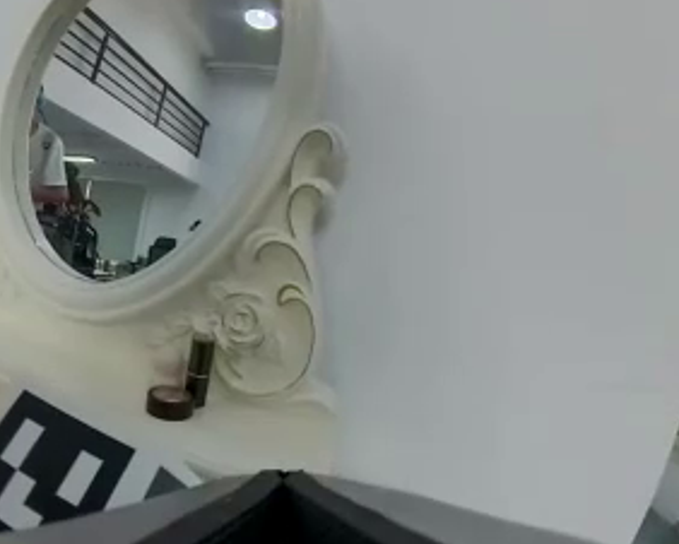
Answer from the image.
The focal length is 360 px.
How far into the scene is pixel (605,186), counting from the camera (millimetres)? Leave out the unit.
439

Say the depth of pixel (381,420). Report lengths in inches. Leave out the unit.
16.9

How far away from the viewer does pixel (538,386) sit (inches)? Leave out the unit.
17.1

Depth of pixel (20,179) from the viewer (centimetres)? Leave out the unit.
43.6

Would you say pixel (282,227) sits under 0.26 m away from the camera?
no

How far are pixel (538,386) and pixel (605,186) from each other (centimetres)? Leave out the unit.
27.8

